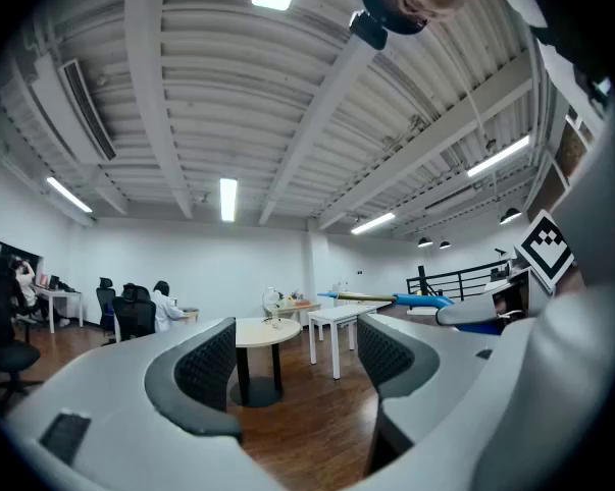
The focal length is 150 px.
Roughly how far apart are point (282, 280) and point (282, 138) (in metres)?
3.137

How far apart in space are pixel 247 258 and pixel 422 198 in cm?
490.0

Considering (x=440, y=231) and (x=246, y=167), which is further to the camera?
(x=440, y=231)

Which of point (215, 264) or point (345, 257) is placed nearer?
point (215, 264)

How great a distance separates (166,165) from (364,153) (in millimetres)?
2966

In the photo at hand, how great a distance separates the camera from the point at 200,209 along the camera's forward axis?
3.152 meters

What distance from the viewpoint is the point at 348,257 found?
16.553 ft

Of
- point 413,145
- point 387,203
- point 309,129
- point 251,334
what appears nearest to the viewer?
point 251,334

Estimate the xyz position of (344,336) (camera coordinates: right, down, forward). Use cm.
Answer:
(81.9, 200.9, 307.8)

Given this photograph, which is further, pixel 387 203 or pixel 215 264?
pixel 387 203

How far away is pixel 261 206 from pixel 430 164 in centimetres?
383.8

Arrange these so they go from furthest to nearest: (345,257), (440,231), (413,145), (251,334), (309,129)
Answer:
1. (440,231)
2. (345,257)
3. (413,145)
4. (309,129)
5. (251,334)

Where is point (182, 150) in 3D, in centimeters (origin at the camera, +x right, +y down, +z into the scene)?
(-178.5, -136.9, 158.8)

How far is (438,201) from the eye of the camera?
3707 mm

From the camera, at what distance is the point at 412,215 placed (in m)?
5.009

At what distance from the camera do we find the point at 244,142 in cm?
175.3

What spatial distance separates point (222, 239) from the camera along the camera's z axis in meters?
3.347

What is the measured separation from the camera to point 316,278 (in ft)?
13.294

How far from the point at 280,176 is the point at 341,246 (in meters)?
3.385

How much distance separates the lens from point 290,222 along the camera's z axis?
428.2 cm

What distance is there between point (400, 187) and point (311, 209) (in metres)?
2.286

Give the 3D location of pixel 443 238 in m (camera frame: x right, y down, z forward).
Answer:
(6.748, -0.292, 6.301)

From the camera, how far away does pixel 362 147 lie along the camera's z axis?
206.4 centimetres
